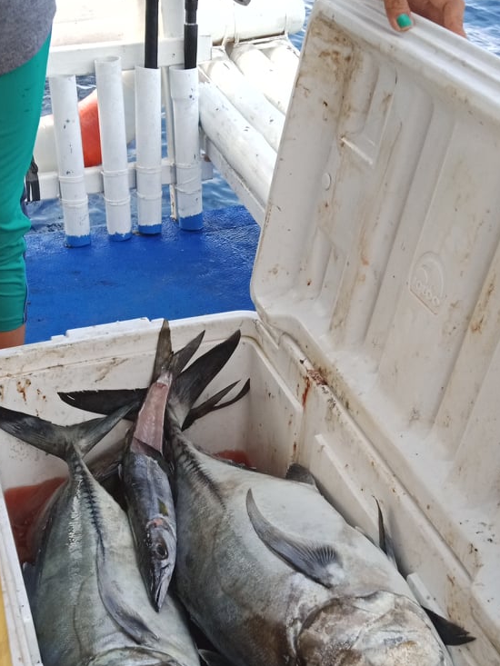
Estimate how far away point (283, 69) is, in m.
4.326
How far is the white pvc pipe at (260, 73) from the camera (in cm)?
419.5
